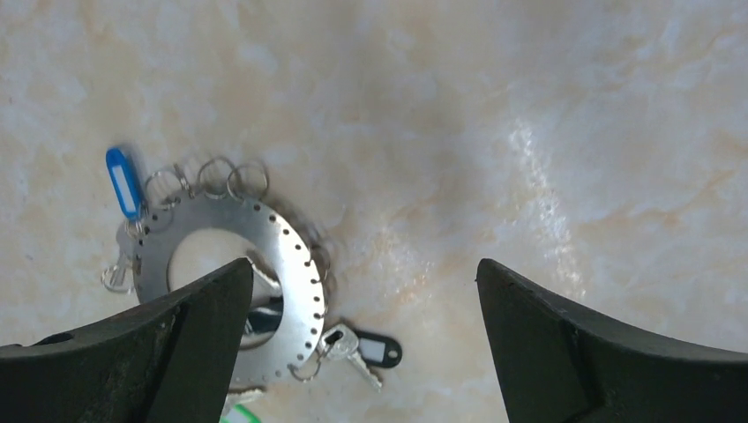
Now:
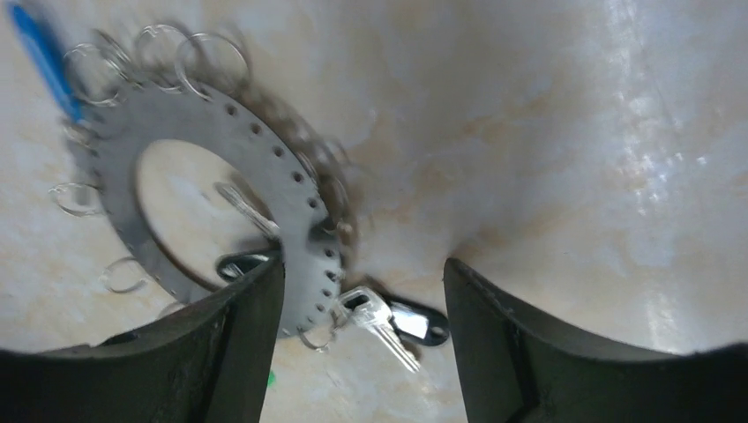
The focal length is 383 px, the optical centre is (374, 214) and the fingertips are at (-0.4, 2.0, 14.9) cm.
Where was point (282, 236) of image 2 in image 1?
[282, 291]
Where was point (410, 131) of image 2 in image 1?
[366, 217]
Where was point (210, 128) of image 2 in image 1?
[240, 219]
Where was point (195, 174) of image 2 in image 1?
[219, 253]
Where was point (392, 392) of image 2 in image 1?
[362, 420]
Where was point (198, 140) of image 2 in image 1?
[230, 228]
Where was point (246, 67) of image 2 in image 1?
[266, 183]
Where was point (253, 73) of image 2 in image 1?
[270, 187]
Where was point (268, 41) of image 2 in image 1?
[282, 169]
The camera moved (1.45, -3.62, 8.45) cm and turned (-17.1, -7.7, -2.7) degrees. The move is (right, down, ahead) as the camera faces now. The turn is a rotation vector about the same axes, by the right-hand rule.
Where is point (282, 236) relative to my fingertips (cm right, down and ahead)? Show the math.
Match in image 1: (282, 291)
Lens distortion: small
With the camera's turn undone = (282, 291) rotated by (17.1, 7.7, 2.7) degrees = (336, 172)
Shift in y = 172 - 236 = -64 px
Pixels from centre = 172 - 214 = -42 px
Depth = (focal length · move down - pixels from centre · move ahead) / shift = (383 · (-3.62) - (-42) · 8.45) / (-64) = (-1386.46 - (-354.9)) / (-64) = -1031.56 / (-64) = 16.1 cm
Right of the camera = (x - centre x) · depth / focal length = (282 - 374) · 16.1 / 383 = -3.9 cm
Down from the camera = (y - centre y) · depth / focal length = (236 - 214) · 16.1 / 383 = 0.9 cm
From the fingertips = (right, down, depth) - fingertips = (-3.9, 0.9, 16.1) - (-0.4, 2.0, 14.9) = (-3.5, -1.1, 1.2) cm
Is that point where the fingertips would close? no
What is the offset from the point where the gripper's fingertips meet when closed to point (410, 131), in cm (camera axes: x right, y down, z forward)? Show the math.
Match in image 1: (366, 217)
Lens distortion: small
With the camera's turn undone = (366, 217) rotated by (17.1, 7.7, 2.7) degrees = (421, 100)
Shift in y = 100 - 131 = -31 px
Pixels from centre = 100 - 214 = -114 px
Depth = (focal length · move down - pixels from centre · move ahead) / shift = (383 · (-3.62) - (-114) · 8.45) / (-31) = (-1386.46 - (-963.3)) / (-31) = -423.16 / (-31) = 13.7 cm
Right of the camera = (x - centre x) · depth / focal length = (410 - 374) · 13.7 / 383 = 1.3 cm
Down from the camera = (y - centre y) · depth / focal length = (131 - 214) · 13.7 / 383 = -3.0 cm
From the fingertips = (right, down, depth) - fingertips = (1.3, -3.0, 13.7) - (-0.4, 2.0, 14.9) = (1.7, -5.0, -1.2) cm
Is that point where the fingertips would close? no
